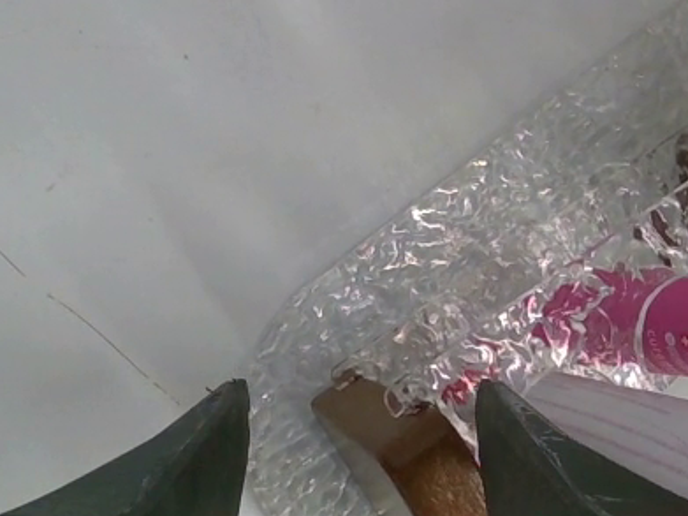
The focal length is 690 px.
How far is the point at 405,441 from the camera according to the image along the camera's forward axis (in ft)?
0.493

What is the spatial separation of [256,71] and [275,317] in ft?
0.251

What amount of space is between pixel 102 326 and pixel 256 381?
0.048m

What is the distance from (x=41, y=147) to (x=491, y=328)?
0.442ft

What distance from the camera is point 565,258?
24.5cm

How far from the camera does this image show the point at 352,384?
8.11 inches

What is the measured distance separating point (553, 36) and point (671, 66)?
0.172 ft

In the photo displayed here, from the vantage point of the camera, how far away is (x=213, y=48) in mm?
213

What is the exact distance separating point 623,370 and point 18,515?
14.5 cm

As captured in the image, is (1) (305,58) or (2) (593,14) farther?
(2) (593,14)

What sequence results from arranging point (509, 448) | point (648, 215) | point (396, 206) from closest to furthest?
point (509, 448) < point (648, 215) < point (396, 206)

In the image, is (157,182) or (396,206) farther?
(396,206)

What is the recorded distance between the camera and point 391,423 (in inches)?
6.28

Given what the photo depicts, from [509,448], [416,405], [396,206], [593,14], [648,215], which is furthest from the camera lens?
[593,14]

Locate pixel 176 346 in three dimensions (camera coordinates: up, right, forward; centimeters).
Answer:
(-2.7, -5.0, 20.7)

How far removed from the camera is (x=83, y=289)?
0.200 metres

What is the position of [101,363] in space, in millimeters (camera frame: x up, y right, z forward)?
(-31, -71, 201)

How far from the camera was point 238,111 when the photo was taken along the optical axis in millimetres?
215

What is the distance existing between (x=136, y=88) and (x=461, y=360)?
0.124 m

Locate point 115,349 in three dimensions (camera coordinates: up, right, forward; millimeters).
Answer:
(-27, -67, 202)

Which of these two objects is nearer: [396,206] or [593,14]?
[396,206]

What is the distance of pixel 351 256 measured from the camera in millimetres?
224

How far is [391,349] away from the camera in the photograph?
225mm
